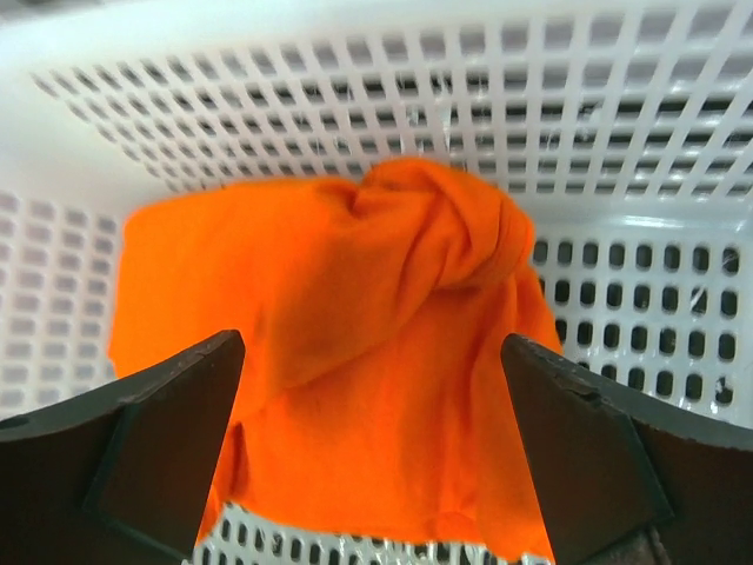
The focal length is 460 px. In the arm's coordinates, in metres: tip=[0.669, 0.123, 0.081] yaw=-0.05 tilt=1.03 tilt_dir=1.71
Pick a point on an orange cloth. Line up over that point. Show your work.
Orange cloth: at (374, 294)
Spot straight below the gripper: (375, 346)
Offset right in the picture: about 0.002 m
Offset up in the picture: about 0.016 m
Picture right, in the arm's axes = (cos(yaw), sin(yaw)) = (cos(-0.05), sin(-0.05)) = (0.999, -0.050)
Picture up, in the arm's axes = (-sin(yaw), cos(yaw)) = (0.050, 0.999)
Move = offset right * picture right + offset up * picture up = 0.002 * (0.999, -0.050) + 0.016 * (0.050, 0.999) = (0.003, 0.016) m
New position = tip + move = (0.669, 0.123) + (0.003, 0.016) = (0.672, 0.139) m
Length of the move = sqrt(0.003^2 + 0.016^2) = 0.016 m
Lined up already (within 0.02 m)? 0.016 < 0.02, so yes
